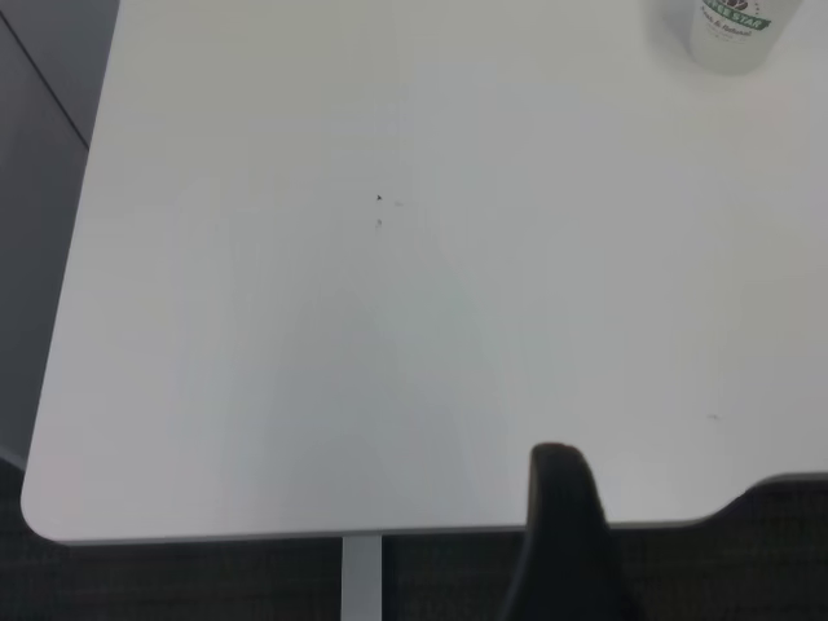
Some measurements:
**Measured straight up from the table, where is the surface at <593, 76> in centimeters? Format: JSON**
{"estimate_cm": 0.0}

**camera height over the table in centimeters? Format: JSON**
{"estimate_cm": 46.2}

